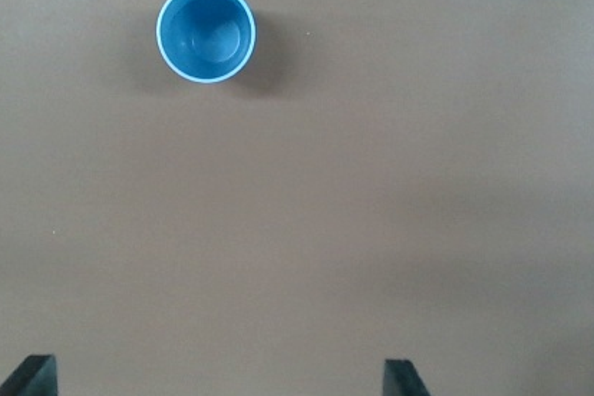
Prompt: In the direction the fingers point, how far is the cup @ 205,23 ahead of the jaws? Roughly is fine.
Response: About 40 centimeters along the axis.

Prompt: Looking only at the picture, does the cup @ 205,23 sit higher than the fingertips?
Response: Yes.

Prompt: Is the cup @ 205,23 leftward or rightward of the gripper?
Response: For the cup @ 205,23, it's left.

